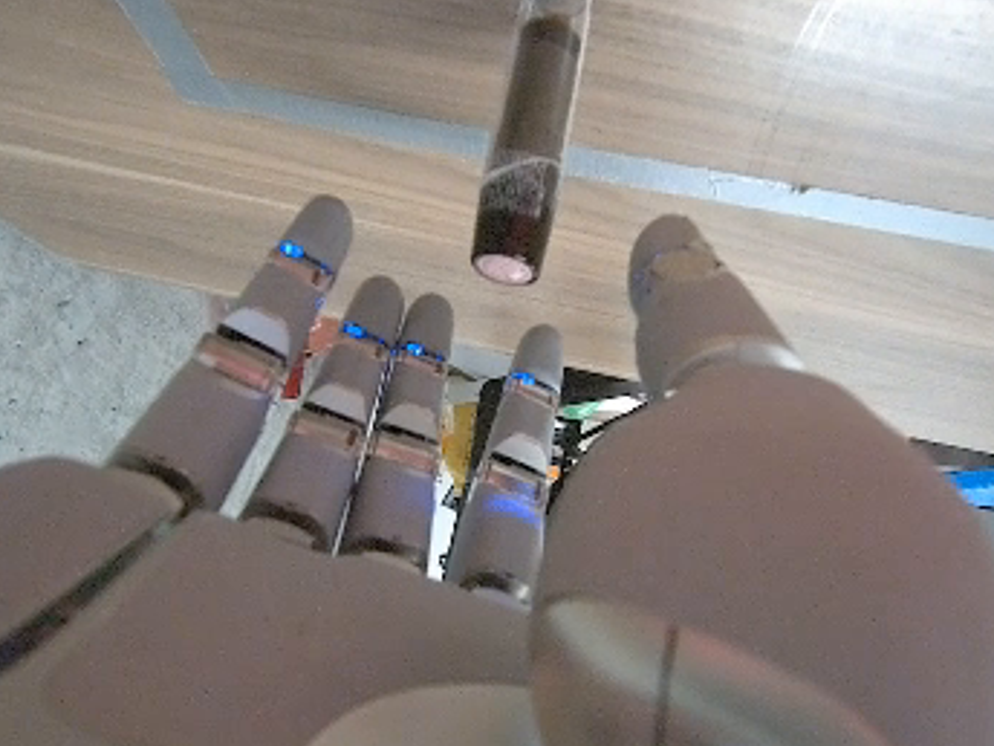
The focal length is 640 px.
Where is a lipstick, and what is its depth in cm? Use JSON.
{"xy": [524, 122], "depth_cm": 15.4}
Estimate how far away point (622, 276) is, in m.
0.321
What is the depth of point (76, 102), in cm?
27.7
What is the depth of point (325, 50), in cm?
21.4
